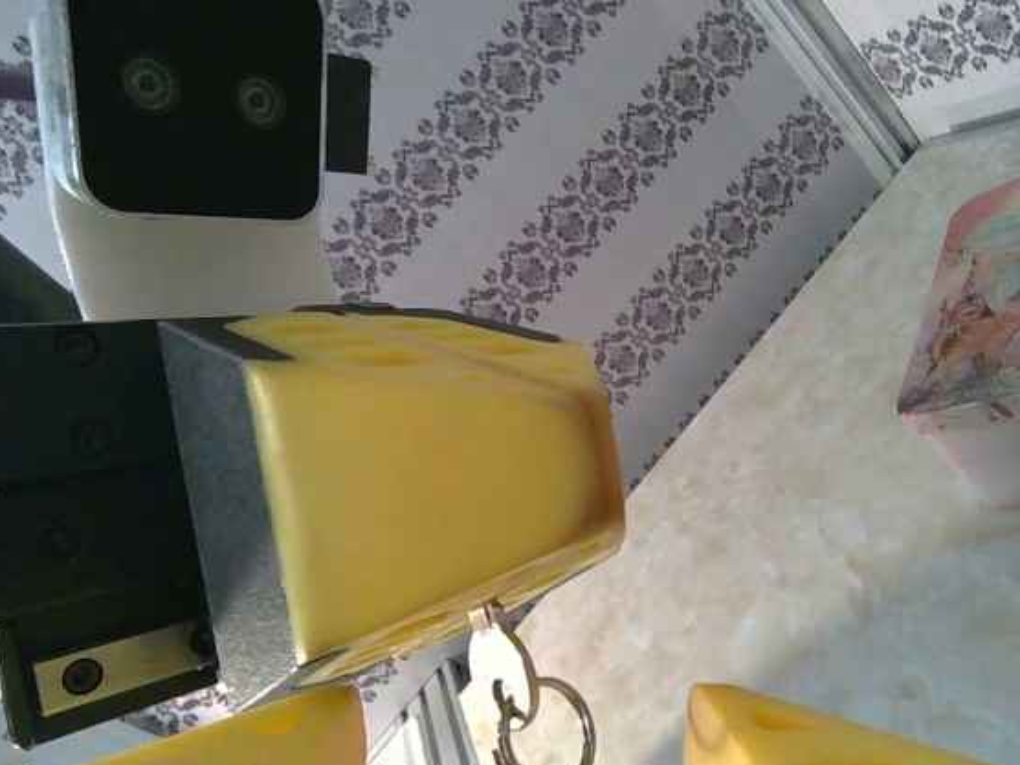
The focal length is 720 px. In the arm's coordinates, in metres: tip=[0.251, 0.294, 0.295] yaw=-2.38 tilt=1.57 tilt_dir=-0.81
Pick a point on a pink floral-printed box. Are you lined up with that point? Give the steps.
Pink floral-printed box: at (1004, 389)
Spot straight below the gripper: (526, 720)
Offset right in the image ≈ 0.123 m
Offset up in the image ≈ 0.238 m
Image right, in the arm's axes = (cos(yaw), sin(yaw)) = (cos(-2.38), sin(-2.38)) = (-0.724, -0.690)
Image up, in the arm's axes = (-sin(yaw), cos(yaw)) = (0.690, -0.724)
Move = offset right × image right + offset up × image up = 0.123 × (-0.724, -0.690) + 0.238 × (0.690, -0.724) = (0.075, -0.257) m
Target = tip + move = (0.251, 0.294) + (0.075, -0.257) = (0.326, 0.037) m
Distance to move = √(0.075² + (-0.257)²) = 0.268 m
Lined up (within 0.02 m)? 0.268 ≥ 0.02, so no
